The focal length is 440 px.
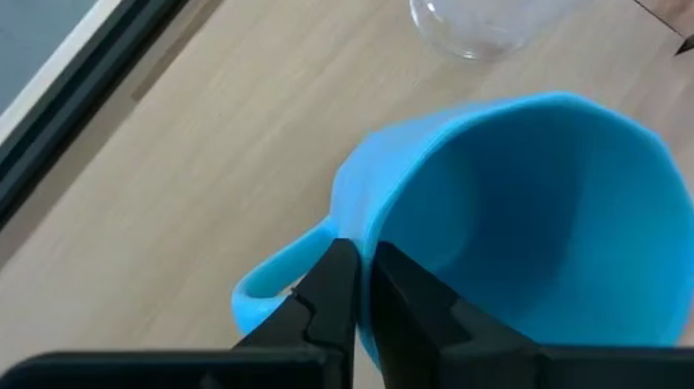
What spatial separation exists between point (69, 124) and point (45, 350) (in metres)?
0.108

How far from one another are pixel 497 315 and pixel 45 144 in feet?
0.718

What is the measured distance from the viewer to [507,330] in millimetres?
65

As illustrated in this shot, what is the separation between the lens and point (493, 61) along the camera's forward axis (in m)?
0.214

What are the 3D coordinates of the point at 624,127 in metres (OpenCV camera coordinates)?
(0.074, -0.018, 0.120)

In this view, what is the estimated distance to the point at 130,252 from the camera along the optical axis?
0.195m

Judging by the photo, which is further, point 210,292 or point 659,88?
point 659,88

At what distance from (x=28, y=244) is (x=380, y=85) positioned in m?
0.180

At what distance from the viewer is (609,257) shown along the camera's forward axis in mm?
139

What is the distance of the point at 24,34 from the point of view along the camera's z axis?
3.453 ft

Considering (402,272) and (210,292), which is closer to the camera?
(402,272)

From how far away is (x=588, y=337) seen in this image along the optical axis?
5.21 inches

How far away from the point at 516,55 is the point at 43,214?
0.238 metres

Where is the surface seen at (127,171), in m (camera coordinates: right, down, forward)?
(-0.102, -0.011, 0.196)

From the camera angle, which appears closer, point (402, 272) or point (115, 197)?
point (402, 272)

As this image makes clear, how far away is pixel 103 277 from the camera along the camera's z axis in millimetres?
194

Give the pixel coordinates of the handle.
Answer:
(276, 279)

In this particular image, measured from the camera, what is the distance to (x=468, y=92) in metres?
0.212
